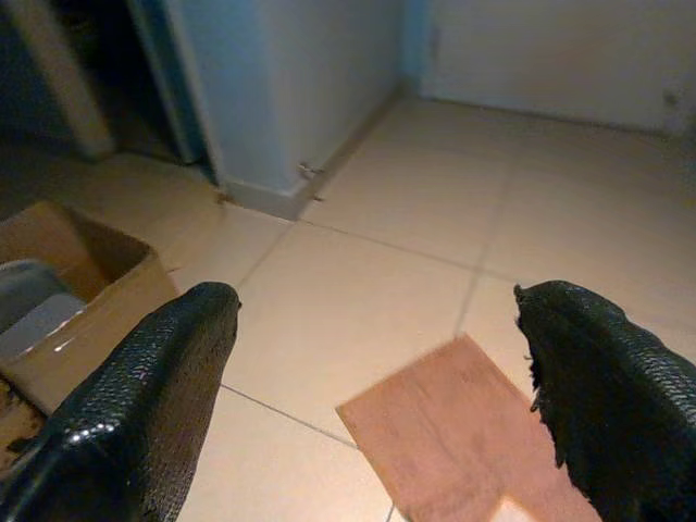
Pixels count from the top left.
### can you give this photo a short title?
gripper over a tiled floor

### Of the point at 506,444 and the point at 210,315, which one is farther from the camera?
point at 506,444

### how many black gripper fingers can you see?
there are two black gripper fingers.

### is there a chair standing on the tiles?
no, there isn't

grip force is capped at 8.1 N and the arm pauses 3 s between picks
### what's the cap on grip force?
8.1 N

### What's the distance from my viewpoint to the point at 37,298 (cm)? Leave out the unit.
87.2

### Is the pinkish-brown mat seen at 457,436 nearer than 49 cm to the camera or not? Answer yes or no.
no

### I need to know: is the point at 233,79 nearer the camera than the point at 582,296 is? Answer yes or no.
no

